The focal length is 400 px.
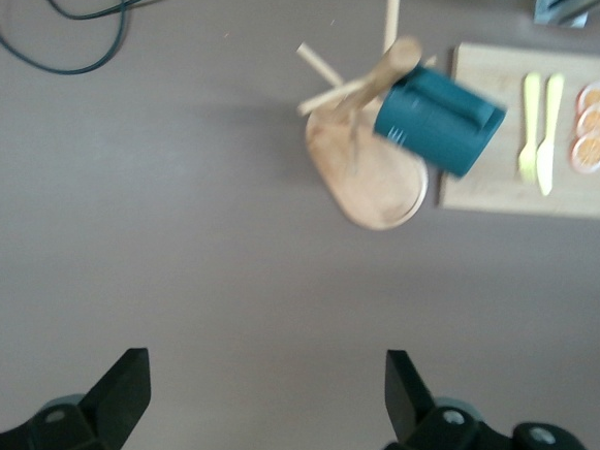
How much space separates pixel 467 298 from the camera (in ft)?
2.08

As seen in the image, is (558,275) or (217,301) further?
(558,275)

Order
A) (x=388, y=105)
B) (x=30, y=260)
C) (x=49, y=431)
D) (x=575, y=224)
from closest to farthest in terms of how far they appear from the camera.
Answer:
(x=49, y=431) → (x=388, y=105) → (x=30, y=260) → (x=575, y=224)

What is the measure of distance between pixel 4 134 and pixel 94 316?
289 millimetres

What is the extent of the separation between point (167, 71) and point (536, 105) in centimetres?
54.0

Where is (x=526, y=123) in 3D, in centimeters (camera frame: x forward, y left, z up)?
(59.4, -33.5, 15.1)

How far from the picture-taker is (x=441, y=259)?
625 millimetres

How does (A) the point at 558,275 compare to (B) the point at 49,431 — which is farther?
(A) the point at 558,275

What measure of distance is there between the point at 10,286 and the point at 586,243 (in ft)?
2.90

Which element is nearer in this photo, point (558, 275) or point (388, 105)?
point (388, 105)

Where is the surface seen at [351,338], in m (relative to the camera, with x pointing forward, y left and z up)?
(0.624, -0.080, -0.176)

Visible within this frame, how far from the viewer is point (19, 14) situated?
1.768ft

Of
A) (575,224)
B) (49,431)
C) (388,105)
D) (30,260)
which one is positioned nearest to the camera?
(49,431)

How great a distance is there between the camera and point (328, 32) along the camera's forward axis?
578 mm

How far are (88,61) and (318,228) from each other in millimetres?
406

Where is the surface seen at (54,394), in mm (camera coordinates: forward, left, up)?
(593, 371, -256)

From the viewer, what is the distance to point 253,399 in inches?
24.42

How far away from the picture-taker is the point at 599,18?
0.61 meters

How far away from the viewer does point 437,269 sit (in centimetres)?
62.6

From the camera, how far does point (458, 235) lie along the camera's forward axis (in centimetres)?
62.4

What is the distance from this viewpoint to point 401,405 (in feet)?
0.42

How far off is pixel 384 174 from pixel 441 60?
191 mm

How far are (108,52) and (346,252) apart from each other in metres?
0.45
